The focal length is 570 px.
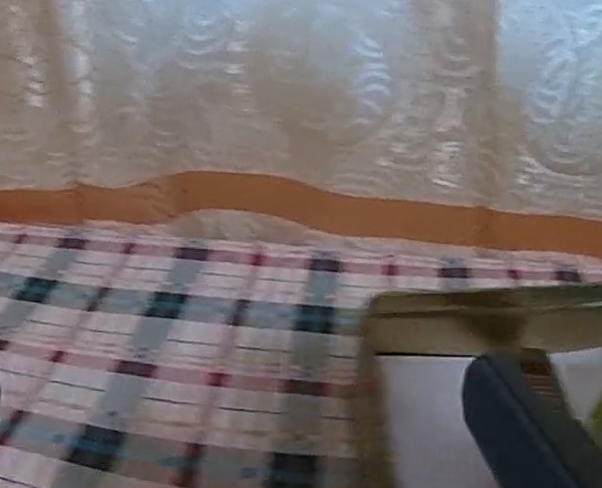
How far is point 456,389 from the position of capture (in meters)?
0.252

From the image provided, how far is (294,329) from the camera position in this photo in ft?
1.000

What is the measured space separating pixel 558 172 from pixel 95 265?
0.313m

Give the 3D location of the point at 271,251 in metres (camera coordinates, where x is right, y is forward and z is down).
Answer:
(-0.019, 0.372, 0.005)

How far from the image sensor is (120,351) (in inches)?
10.96

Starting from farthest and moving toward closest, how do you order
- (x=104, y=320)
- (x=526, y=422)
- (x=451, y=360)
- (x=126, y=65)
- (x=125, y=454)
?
(x=126, y=65) > (x=104, y=320) > (x=451, y=360) > (x=125, y=454) > (x=526, y=422)

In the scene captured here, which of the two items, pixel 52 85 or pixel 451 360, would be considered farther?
pixel 52 85

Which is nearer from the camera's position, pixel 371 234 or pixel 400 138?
pixel 400 138

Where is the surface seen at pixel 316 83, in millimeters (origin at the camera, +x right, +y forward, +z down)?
(11, 341, -100)

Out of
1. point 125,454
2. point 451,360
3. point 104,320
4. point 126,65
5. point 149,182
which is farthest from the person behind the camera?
point 149,182

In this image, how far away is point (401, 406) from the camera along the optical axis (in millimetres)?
242

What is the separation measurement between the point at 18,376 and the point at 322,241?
0.215 metres

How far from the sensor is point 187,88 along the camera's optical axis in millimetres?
353

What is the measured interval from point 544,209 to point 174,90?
0.266 meters

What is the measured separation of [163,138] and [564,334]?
27.9 centimetres

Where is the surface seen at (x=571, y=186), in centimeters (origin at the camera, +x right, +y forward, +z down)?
(18.7, 35.3, -3.6)

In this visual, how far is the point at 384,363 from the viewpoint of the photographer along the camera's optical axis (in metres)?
0.261

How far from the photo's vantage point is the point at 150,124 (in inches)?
14.05

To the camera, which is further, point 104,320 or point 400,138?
point 400,138

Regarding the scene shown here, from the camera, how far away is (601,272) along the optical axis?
361 millimetres

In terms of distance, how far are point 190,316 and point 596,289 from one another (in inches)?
8.80

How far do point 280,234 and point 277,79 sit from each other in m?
0.106

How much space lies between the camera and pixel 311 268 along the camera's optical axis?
357 mm
